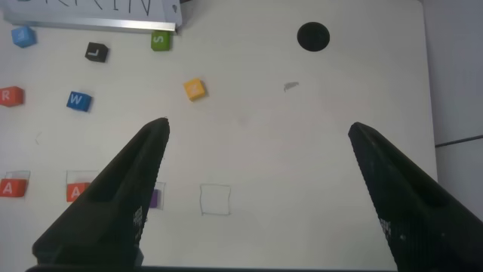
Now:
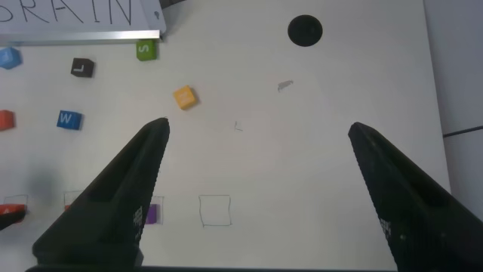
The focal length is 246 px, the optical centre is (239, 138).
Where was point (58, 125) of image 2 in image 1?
[68, 105]
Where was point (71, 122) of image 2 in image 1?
[81, 104]
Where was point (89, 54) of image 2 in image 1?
[105, 39]
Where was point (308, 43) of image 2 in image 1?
[315, 48]
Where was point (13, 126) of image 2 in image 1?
[22, 103]
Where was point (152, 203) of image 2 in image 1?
[154, 188]
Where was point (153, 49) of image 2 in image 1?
[167, 41]
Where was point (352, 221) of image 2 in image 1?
[346, 219]
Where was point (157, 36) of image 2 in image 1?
[172, 29]
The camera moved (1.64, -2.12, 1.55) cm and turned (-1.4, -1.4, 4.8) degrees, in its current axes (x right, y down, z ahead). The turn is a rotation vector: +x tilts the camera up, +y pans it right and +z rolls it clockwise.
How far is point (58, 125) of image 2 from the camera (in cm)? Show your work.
In image 1: (68, 105)
Lens distortion: small
Corrected for the turn = (68, 105) rotated by (1.4, 1.4, -4.8) degrees = (74, 113)
Parallax in x = 74 − 58 = 16 px
Pixels from centre = 74 − 239 = -165 px
Depth = (focal length × move right − pixels from centre × move ahead) ÷ parallax = (246 × 1.64 − (-165) × 1.55) ÷ 16 = (403.44 − (-255.75)) ÷ 16 = 659.19 ÷ 16 = 41.2 cm
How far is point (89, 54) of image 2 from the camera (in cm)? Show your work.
In image 1: (105, 39)
Lens distortion: small
Corrected for the turn = (105, 39) rotated by (1.4, 1.4, -4.8) degrees = (103, 45)
Parallax in x = 103 − 89 = 14 px
Pixels from centre = 103 − 239 = -136 px
Depth = (focal length × move right − pixels from centre × move ahead) ÷ parallax = (246 × 1.64 − (-136) × 1.55) ÷ 14 = (403.44 − (-210.8)) ÷ 14 = 614.24 ÷ 14 = 43.9 cm
